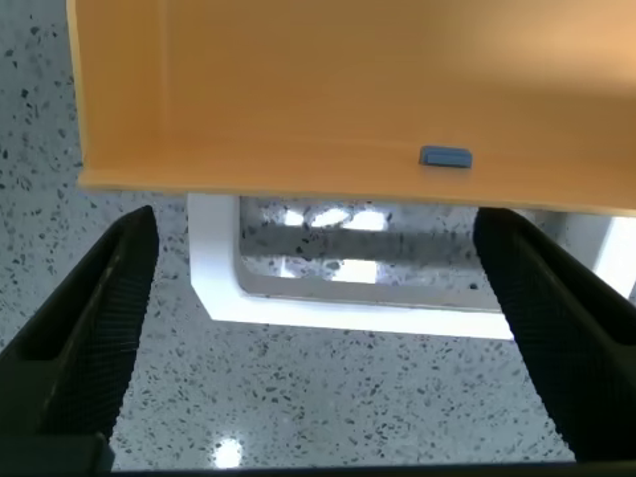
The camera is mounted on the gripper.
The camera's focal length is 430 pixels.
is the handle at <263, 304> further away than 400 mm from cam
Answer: No.
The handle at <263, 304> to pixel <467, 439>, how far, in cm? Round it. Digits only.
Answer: 13
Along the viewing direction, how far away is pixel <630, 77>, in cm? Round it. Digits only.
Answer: 16
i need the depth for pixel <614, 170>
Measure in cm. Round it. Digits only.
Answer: 16
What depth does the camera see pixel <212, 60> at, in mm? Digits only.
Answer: 141
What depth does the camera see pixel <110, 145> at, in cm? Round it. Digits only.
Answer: 11
